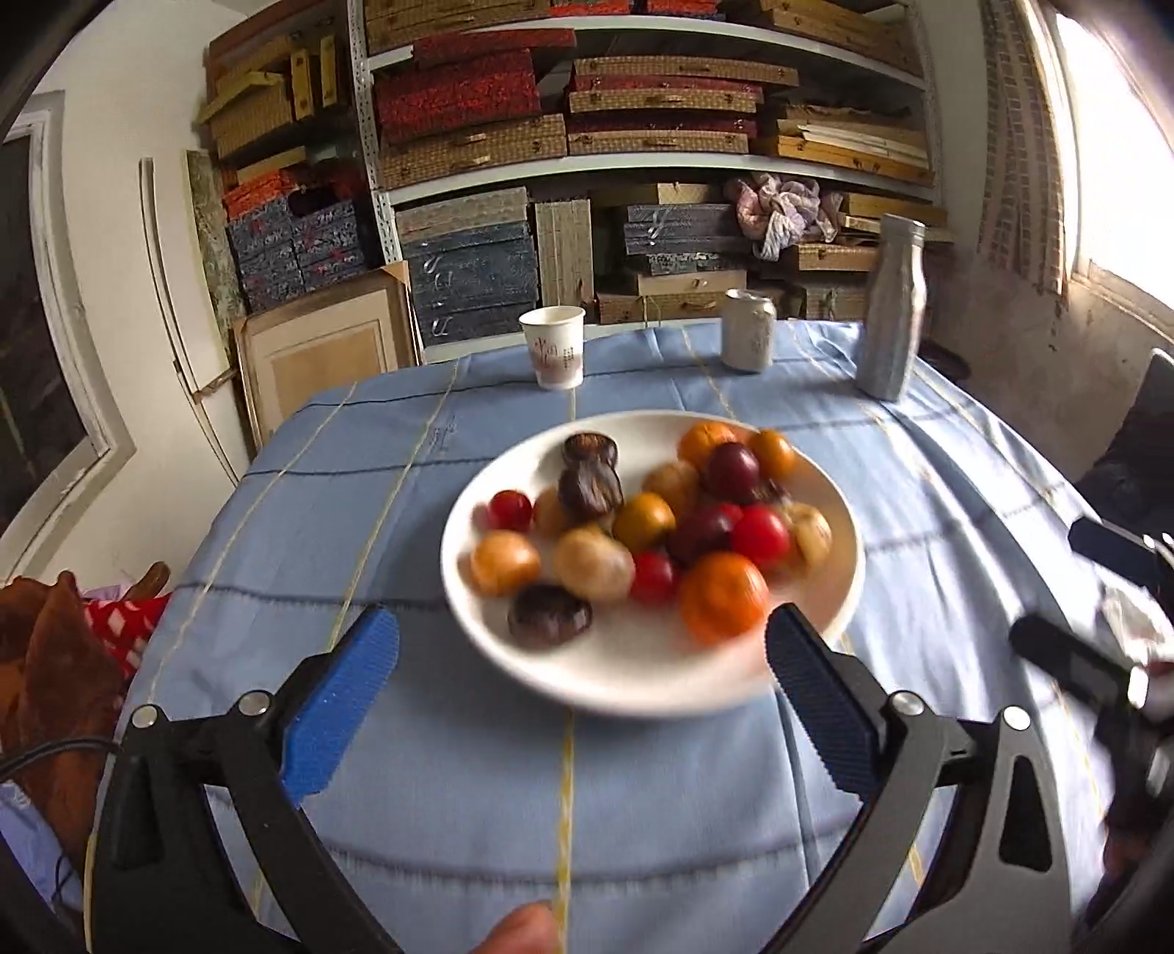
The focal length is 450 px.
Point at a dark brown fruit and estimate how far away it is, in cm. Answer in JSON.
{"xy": [548, 617], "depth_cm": 21.8}
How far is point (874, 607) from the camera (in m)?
0.23
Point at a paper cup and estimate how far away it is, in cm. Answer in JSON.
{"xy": [552, 329], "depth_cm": 45.3}
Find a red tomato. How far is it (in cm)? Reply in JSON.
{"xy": [760, 534], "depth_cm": 21.6}
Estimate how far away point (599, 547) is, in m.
0.22
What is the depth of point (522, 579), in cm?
24.7
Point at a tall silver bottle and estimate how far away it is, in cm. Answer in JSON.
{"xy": [890, 336], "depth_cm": 38.6}
